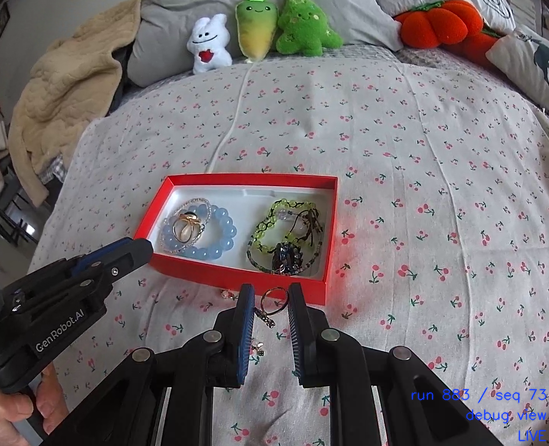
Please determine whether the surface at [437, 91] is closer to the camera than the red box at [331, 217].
Nope.
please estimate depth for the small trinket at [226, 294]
Approximately 20.5 cm.
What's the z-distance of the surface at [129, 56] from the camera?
Approximately 61.5 cm.
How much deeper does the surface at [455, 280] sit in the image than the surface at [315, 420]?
Approximately 3.3 cm.
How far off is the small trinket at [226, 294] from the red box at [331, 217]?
Approximately 11.5 cm.
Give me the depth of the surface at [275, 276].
Approximately 15.4 cm.
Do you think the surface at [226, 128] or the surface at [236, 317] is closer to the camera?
The surface at [236, 317].
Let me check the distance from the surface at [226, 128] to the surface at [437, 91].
Approximately 38.6 cm.
